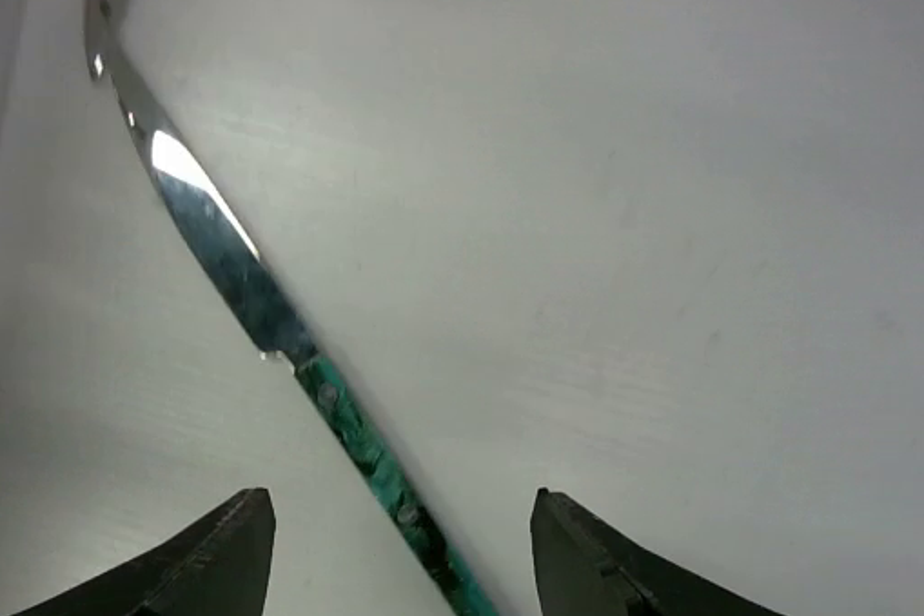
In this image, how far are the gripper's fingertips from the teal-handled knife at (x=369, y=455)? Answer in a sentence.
The Euclidean distance from the gripper fingertips to the teal-handled knife at (x=369, y=455) is 3.4 inches.
